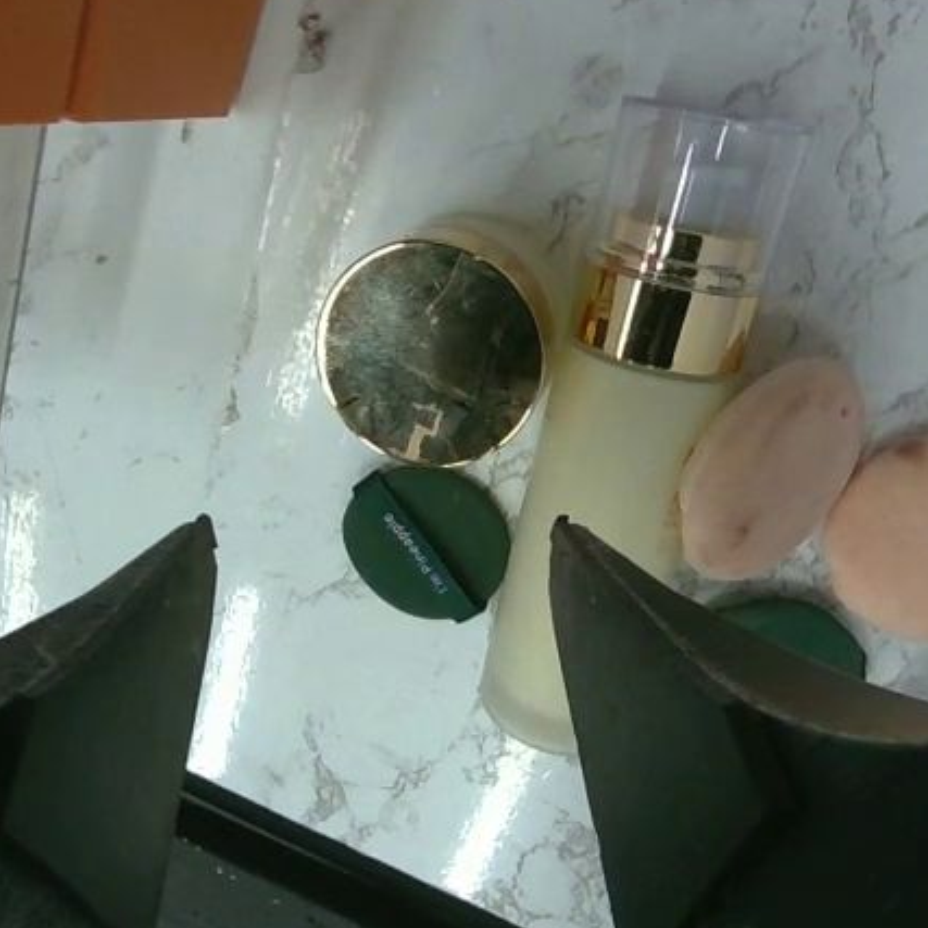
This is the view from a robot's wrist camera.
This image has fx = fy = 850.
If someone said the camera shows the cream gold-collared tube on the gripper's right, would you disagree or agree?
Agree.
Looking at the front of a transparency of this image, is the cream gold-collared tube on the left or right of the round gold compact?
Right.
